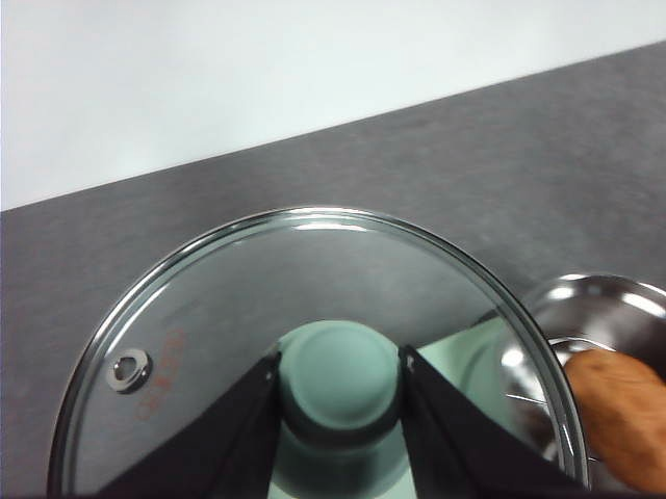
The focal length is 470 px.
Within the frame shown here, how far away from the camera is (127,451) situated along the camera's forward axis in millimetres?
139

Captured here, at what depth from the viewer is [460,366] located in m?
0.162

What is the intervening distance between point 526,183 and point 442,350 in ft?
1.469

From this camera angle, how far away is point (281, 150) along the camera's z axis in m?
0.561

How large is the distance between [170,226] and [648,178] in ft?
1.843

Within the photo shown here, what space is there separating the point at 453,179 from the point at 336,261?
1.341ft

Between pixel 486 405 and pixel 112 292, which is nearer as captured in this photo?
pixel 486 405

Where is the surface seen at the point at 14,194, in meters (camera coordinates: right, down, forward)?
(-0.327, -0.055, 0.474)

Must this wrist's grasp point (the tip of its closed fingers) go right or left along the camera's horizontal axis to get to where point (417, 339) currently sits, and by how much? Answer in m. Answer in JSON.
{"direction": "right", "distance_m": 0.026}

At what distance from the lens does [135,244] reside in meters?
0.471

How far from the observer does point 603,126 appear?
62.5 cm

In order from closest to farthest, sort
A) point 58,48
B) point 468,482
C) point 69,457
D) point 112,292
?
point 468,482 → point 69,457 → point 58,48 → point 112,292

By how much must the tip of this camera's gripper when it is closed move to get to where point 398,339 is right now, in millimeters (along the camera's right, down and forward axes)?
(19, 2, 44)

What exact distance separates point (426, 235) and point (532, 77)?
0.598 meters

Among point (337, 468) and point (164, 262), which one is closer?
point (337, 468)

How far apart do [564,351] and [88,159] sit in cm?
46.6

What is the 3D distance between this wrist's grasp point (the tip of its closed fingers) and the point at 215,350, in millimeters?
56

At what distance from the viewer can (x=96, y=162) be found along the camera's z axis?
0.487 m

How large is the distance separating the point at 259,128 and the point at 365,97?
136 mm

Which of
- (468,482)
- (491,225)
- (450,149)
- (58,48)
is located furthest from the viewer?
(450,149)

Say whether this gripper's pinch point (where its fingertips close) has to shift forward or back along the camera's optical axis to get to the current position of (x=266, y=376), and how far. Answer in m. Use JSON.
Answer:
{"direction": "back", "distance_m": 0.019}

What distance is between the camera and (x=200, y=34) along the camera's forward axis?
428 mm

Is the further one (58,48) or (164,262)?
(58,48)

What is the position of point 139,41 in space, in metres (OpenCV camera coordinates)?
(-0.173, -0.181, 0.410)

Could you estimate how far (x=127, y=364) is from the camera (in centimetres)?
15.2

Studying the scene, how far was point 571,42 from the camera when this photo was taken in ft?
2.168

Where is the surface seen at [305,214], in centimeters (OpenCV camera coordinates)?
(-1.4, -1.4, 18.1)
